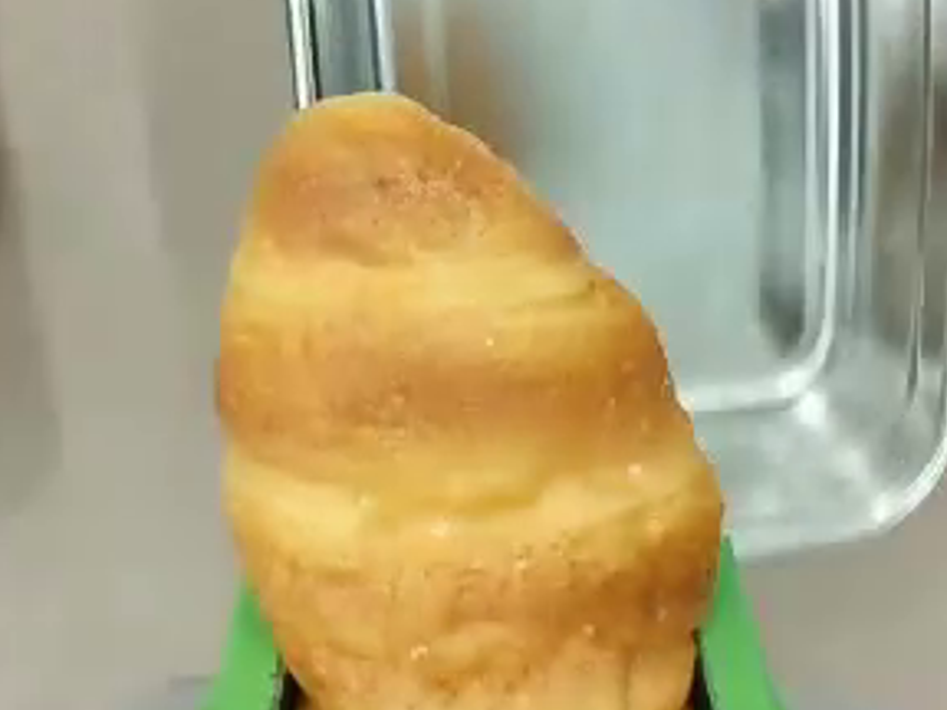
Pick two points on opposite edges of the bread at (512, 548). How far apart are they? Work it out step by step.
True size ≈ 4.6 cm
Edges: (261, 600), (718, 506)
Apparent size = √((718 - 261)² + (600 - 506)²) = 467 px
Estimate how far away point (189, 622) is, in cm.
29.9
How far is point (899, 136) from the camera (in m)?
0.243
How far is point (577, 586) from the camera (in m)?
0.106
